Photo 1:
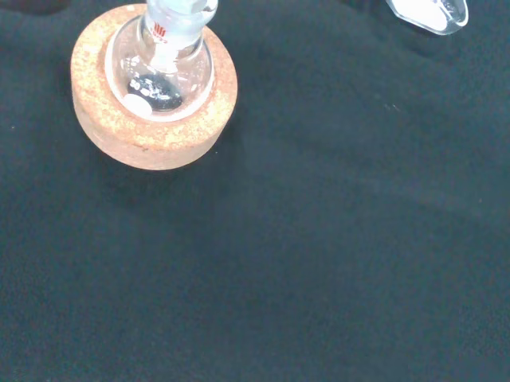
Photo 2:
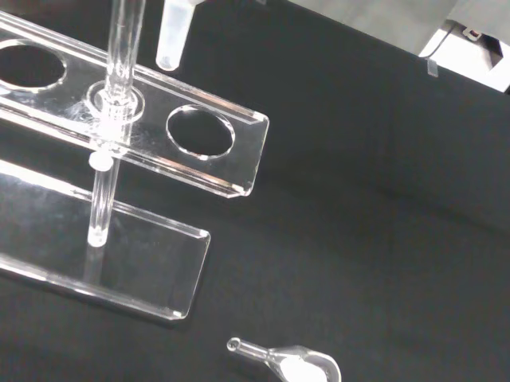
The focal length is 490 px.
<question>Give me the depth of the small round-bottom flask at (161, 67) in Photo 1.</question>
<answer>~218 millimeters</answer>
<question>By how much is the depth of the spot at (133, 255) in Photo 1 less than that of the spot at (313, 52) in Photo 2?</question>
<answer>516 millimeters</answer>
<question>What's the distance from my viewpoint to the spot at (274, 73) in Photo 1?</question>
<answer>~292 millimeters</answer>
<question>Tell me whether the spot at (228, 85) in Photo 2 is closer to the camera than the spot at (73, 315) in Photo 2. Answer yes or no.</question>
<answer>No</answer>
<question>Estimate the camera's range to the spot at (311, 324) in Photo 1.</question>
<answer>~255 millimeters</answer>
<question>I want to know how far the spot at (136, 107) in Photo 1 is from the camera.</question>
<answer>~223 millimeters</answer>
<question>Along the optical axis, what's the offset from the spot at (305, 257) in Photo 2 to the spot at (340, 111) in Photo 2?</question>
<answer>~168 millimeters</answer>
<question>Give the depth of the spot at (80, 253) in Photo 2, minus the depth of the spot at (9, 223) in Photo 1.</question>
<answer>220 millimeters</answer>
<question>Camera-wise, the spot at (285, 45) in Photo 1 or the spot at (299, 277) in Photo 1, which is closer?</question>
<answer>The spot at (299, 277) in Photo 1</answer>
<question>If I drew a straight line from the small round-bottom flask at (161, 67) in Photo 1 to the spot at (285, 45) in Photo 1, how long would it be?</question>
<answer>~109 millimeters</answer>
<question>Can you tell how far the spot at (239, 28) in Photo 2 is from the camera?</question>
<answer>~723 millimeters</answer>
